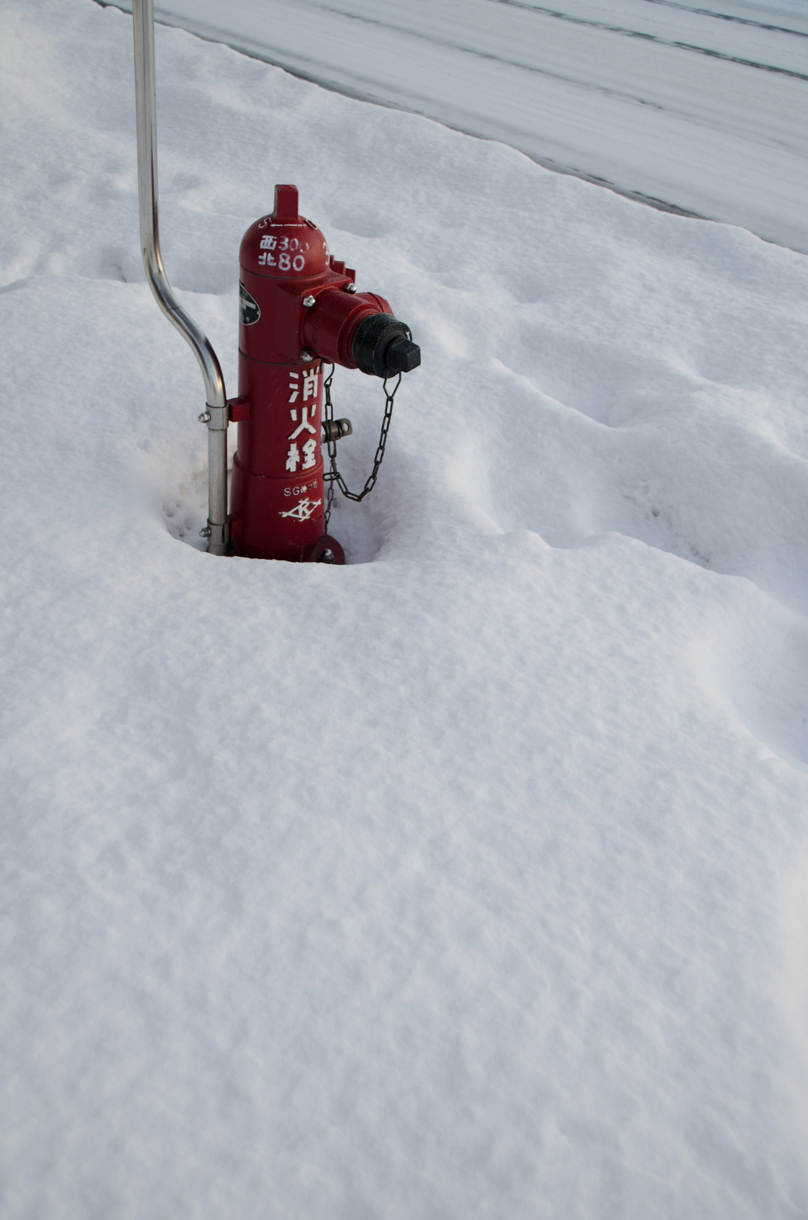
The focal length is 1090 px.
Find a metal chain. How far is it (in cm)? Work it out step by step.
Pixel: (332, 447)
Edges: (327, 528), (386, 377)
Apparent size = √((386 - 327)² + (528 - 377)²) = 162 px
True size ≈ 33.2 cm
Depth = focal length × true size / apparent size = 1090 × 33.2 / 162 = 223.4 cm
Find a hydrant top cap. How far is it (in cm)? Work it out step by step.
Pixel: (285, 242)
Edges: (275, 188), (293, 278)
Apparent size = √((293 - 275)² + (278 - 188)²) = 92 px
True size ≈ 15.9 cm
Depth = focal length × true size / apparent size = 1090 × 15.9 / 92 = 188.4 cm
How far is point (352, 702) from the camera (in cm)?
171.4
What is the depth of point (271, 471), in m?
2.05
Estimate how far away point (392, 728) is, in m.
1.68
